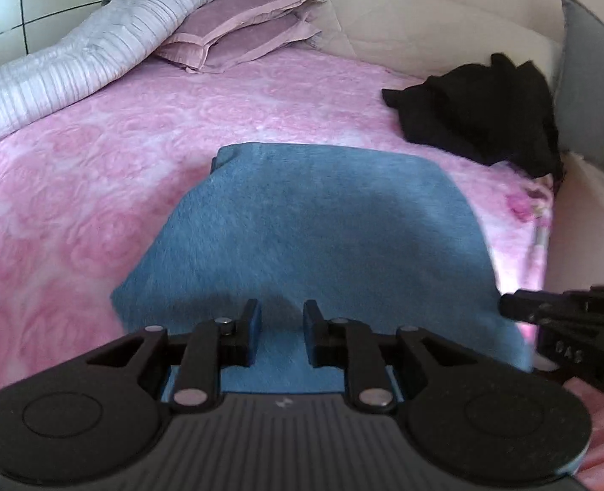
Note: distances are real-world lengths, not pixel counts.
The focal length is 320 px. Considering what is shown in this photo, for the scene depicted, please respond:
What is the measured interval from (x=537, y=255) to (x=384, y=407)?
13.64 inches

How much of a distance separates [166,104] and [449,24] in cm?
72.3

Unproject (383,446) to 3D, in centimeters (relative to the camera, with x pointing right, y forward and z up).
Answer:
(1.5, 4.8, -3.7)

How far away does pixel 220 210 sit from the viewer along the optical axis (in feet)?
0.70

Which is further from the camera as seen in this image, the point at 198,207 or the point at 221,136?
the point at 221,136

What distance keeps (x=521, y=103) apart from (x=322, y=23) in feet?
2.21

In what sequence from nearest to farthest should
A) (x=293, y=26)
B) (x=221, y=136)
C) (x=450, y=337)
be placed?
(x=450, y=337)
(x=221, y=136)
(x=293, y=26)

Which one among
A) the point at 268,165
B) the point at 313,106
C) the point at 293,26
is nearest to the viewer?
the point at 268,165

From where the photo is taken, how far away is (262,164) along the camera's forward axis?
254 millimetres

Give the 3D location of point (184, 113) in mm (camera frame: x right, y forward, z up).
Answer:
(-192, 465, 217)

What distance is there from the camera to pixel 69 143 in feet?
1.25

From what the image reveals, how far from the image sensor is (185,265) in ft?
0.60

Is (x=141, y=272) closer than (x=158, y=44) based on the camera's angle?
Yes

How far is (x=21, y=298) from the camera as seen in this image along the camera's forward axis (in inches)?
7.65

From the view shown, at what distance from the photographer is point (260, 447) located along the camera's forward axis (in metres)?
0.05

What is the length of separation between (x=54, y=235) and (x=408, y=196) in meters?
0.34

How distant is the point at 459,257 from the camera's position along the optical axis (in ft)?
0.70

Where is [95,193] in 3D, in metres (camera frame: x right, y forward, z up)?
(-0.237, 0.306, 0.059)

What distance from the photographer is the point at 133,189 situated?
31.5 cm

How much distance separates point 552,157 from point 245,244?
0.51m

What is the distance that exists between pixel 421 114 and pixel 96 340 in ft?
1.80

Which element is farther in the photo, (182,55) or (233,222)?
(182,55)

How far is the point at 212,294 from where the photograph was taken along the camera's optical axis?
0.17 m
